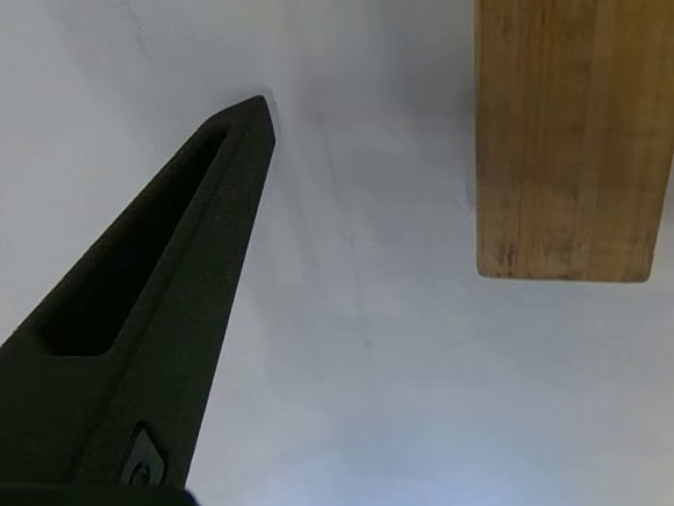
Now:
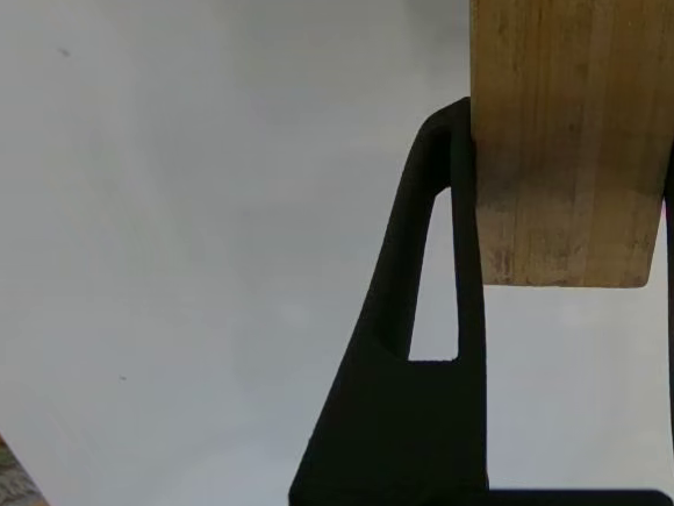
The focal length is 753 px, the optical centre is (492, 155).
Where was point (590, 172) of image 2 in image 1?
moved
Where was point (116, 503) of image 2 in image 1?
out of view
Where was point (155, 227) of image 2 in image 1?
out of view
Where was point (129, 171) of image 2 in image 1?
out of view
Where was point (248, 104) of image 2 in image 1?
out of view
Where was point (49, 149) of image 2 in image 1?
out of view
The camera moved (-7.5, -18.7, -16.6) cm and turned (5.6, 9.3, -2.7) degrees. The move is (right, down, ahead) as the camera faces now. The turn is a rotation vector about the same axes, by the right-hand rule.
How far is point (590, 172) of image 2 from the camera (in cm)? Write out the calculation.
Match in image 1: it moved, so can't triangulate
Depth ≈ 12.6 cm
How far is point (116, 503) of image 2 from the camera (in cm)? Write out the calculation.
Match in image 1: out of view, so can't triangulate
Depth ≈ 26.5 cm
